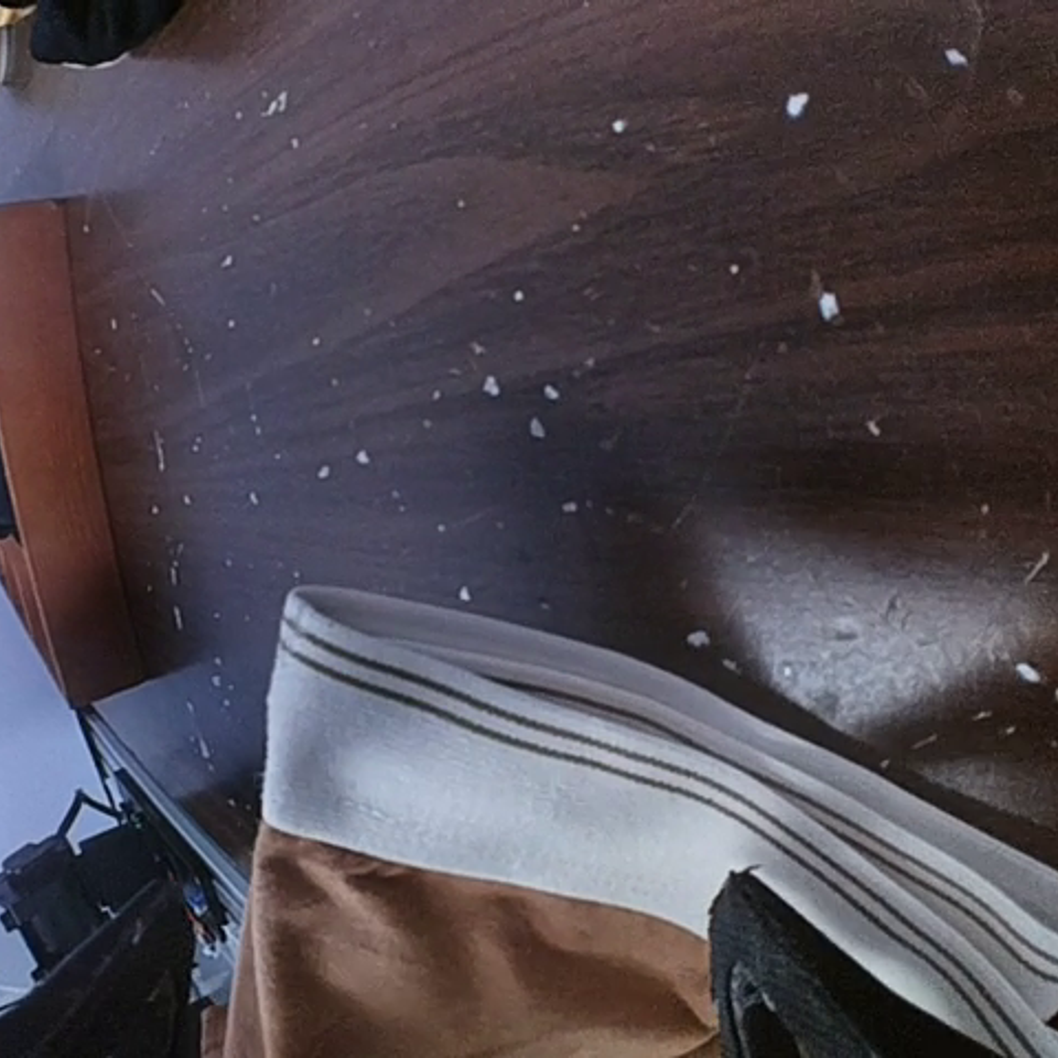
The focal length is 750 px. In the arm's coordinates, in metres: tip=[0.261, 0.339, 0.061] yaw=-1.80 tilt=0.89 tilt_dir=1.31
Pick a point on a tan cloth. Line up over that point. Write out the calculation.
Tan cloth: at (602, 992)
Where the gripper would land: (612, 813)
Gap right in the image: about 0.006 m
Gap up in the image: about -0.046 m
Image right, in the arm's axes = (cos(yaw), sin(yaw)) = (cos(-1.80), sin(-1.80)) = (-0.227, -0.974)
Image up, in the arm's axes = (-sin(yaw), cos(yaw)) = (0.974, -0.227)
Move = gap right * image right + gap up * image up = 0.006 * (-0.227, -0.974) + (-0.046) * (0.974, -0.227) = (-0.046, 0.005) m
Target = tip + move = (0.261, 0.339) + (-0.046, 0.005) = (0.215, 0.344) m
Distance to move = sqrt((-0.046)^2 + 0.005^2) = 0.046 m
Lined up already (within 0.02 m)? 0.046 >= 0.02, so no
